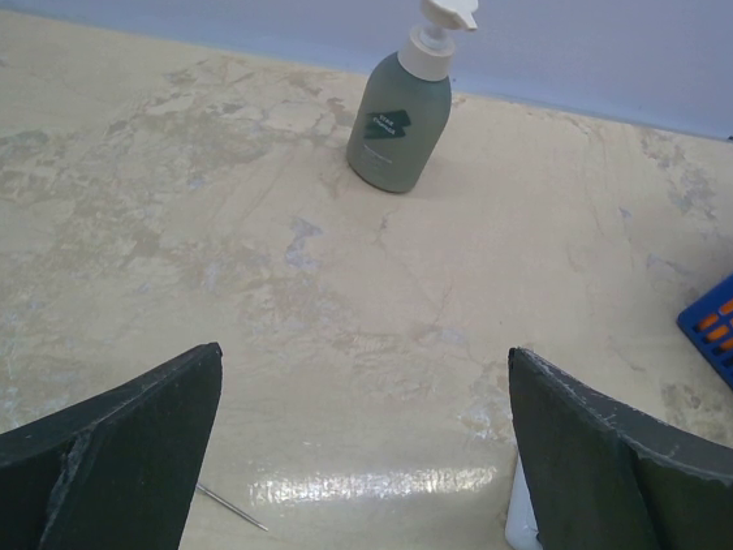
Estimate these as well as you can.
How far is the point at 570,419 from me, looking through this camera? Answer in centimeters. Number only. 9.7
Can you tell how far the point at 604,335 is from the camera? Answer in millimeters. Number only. 521
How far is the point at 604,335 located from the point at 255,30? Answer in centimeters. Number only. 53.1
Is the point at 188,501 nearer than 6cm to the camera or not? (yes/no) No
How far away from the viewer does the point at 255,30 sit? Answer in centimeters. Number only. 61.0
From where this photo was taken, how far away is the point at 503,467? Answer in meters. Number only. 0.421
